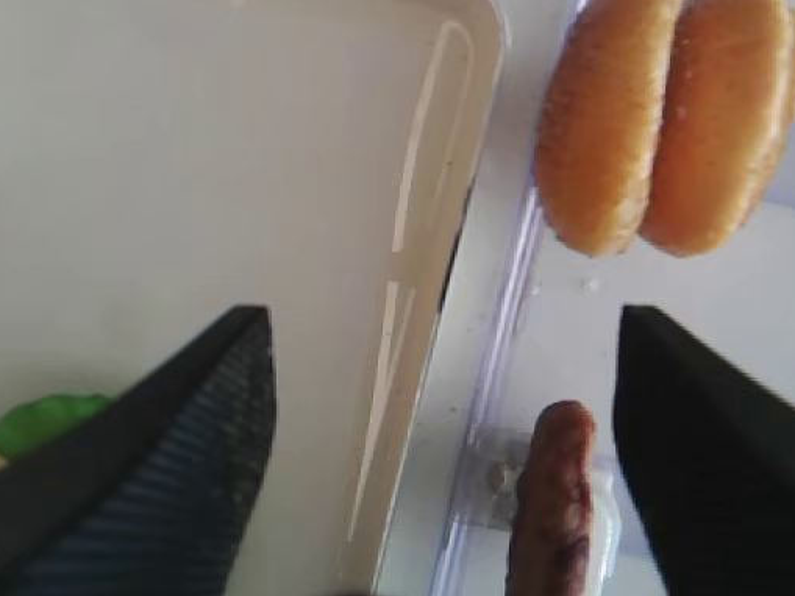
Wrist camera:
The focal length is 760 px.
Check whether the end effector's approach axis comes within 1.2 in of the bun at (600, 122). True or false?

false

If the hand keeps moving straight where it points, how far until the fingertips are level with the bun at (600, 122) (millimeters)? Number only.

91

